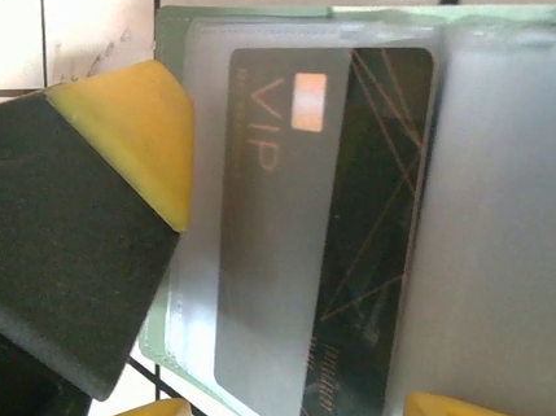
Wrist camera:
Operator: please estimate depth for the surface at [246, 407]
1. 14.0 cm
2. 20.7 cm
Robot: 1
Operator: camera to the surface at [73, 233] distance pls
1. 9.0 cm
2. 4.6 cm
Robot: 1
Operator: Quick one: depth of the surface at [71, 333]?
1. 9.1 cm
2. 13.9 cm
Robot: 1
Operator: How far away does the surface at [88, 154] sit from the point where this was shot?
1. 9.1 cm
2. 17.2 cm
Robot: 1
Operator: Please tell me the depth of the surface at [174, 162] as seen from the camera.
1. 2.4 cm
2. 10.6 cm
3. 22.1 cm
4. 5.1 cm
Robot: 2
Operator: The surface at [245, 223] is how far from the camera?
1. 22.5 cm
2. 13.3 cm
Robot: 2
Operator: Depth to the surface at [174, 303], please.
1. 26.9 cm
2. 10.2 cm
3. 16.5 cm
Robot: 3
